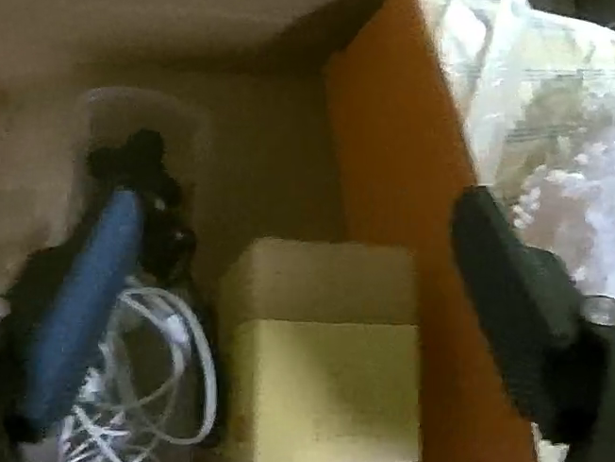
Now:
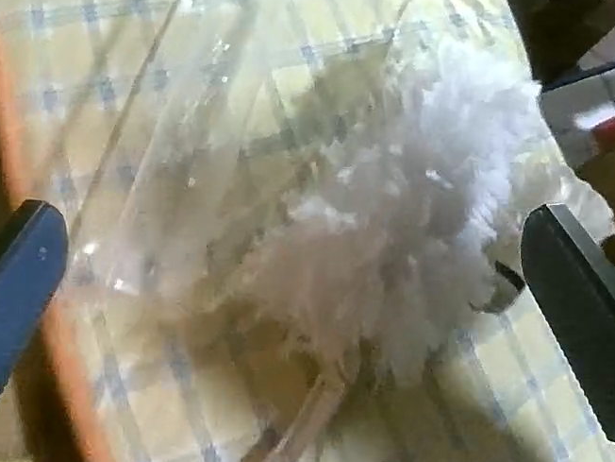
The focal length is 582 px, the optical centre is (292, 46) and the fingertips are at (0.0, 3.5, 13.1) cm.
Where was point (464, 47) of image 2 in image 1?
out of view
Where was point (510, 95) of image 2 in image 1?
out of view
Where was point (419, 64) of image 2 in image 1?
out of view
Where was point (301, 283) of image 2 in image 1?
[562, 227]
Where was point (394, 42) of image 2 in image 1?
[584, 80]
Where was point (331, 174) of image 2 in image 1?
[565, 158]
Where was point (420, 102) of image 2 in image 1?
out of view
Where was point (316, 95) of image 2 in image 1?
[536, 107]
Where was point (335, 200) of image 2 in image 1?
[578, 172]
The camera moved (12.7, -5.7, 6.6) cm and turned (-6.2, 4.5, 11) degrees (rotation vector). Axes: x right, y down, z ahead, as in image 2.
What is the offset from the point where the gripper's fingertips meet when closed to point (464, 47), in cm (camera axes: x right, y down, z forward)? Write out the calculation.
Match in image 1: out of view, so can't triangulate
Depth by eye ≈ 30.7 cm
Right of the camera ≈ 9.3 cm
Down from the camera ≈ 0.0 cm
Offset = (right, down, depth) - fingertips = (9.3, 0.0, 30.7) - (0.0, 3.5, 13.1) = (9.3, -3.5, 17.6) cm
If I closed now, would that point be between the fingertips? no
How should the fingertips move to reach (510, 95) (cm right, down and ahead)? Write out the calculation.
Match in image 1: out of view, so can't triangulate
Depth by eye ≈ 28.9 cm
Right of the camera ≈ 11.4 cm
Down from the camera ≈ 2.6 cm
Offset = (right, down, depth) - fingertips = (11.4, 2.6, 28.9) - (0.0, 3.5, 13.1) = (11.4, -0.9, 15.8) cm
If I closed now, would that point be between the fingertips? no
